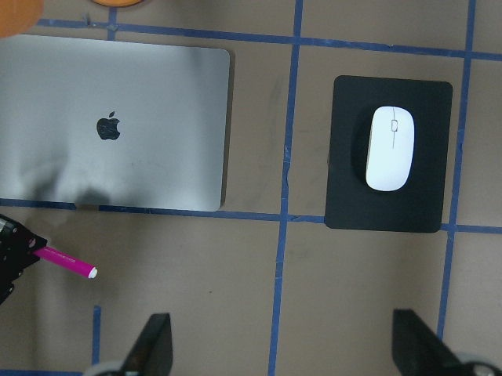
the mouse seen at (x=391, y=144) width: 6 cm
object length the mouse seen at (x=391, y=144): 11 cm
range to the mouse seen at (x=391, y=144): 47 cm
